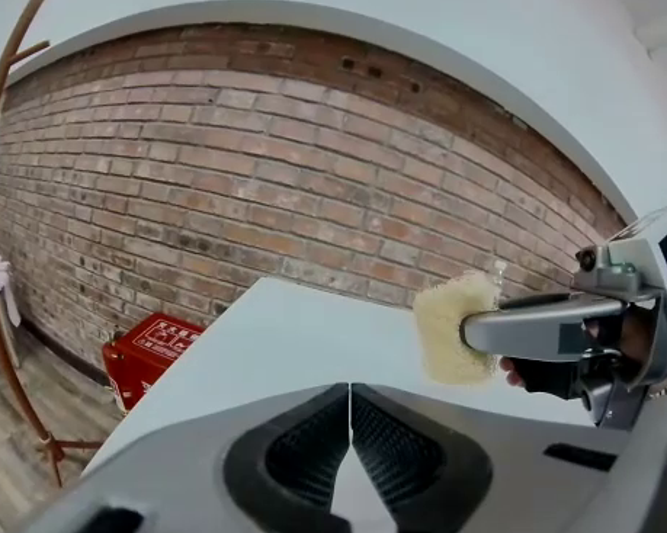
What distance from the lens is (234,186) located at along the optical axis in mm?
540

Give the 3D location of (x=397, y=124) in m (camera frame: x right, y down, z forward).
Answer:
(0.164, -0.380, 0.513)

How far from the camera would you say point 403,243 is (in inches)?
22.84

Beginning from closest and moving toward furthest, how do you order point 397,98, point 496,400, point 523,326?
point 523,326 → point 496,400 → point 397,98

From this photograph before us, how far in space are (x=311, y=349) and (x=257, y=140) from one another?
0.52 meters

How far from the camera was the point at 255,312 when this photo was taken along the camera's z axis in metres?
0.39

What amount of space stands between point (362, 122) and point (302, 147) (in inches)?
6.57

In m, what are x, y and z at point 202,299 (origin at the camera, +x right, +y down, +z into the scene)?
(-0.393, 0.097, 0.605)

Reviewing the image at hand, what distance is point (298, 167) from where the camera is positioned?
536 millimetres

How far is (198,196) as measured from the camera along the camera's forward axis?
1.779 ft

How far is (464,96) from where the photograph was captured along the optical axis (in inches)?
19.22

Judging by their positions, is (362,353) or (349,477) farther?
(362,353)

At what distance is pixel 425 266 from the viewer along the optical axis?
0.59m

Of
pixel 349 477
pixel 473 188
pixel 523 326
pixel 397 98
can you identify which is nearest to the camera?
pixel 523 326

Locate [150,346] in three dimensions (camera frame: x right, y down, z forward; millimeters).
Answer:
(-486, 204, 467)

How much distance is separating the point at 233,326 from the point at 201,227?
14.54 inches

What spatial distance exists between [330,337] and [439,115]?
2.092ft

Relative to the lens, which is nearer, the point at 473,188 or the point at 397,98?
the point at 397,98

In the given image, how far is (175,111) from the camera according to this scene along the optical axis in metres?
0.49

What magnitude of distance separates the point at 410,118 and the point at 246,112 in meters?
0.43

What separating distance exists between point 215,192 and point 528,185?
944mm

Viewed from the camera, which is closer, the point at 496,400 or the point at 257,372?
the point at 257,372

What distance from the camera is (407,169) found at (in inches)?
21.21
